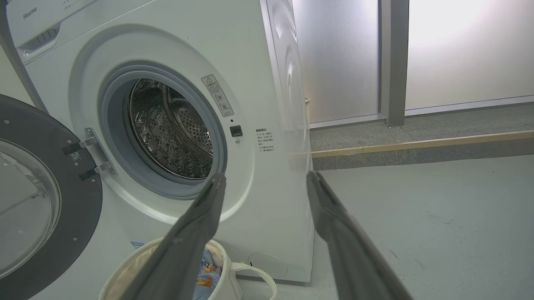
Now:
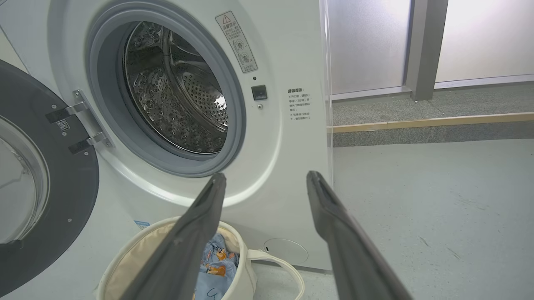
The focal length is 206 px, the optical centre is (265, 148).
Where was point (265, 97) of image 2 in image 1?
[240, 134]
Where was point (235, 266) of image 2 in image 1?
[219, 276]
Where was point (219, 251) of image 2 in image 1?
[207, 266]
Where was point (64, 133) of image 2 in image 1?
[76, 163]
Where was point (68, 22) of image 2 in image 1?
[86, 76]
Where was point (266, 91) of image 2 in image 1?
[241, 130]
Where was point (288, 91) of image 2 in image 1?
[256, 130]
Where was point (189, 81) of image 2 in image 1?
[184, 115]
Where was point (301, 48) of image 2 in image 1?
[262, 101]
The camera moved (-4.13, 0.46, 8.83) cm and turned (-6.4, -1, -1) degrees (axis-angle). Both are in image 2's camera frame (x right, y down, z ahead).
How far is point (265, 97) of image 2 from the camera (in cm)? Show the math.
In image 1: (240, 134)
Lens distortion: small
Without the rotation = (240, 134) rotated by (6.4, 1, 1) degrees = (244, 110)
Shift in x = 244 − 265 = -21 px
Pixels from centre = 244 − 265 = -21 px
Depth = (focal length × move right − pixels from centre × move ahead) / shift = (206 × (-4.13) − (-21) × 8.83) / (-21) = (-850.78 − (-185.43)) / (-21) = -665.35 / (-21) = 31.7 cm
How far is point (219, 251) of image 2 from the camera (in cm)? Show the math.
In image 1: (207, 266)
Lens distortion: small
Without the rotation = (207, 266) rotated by (6.4, 1, 1) degrees = (212, 236)
Shift in y = 236 − 251 = -15 px
Pixels from centre = 236 − 148 = 88 px
Depth = (focal length × move down − pixels from centre × move ahead) / shift = (206 × 0.46 − 88 × 8.83) / (-15) = (94.76 − 777.04) / (-15) = -682.28 / (-15) = 45.5 cm
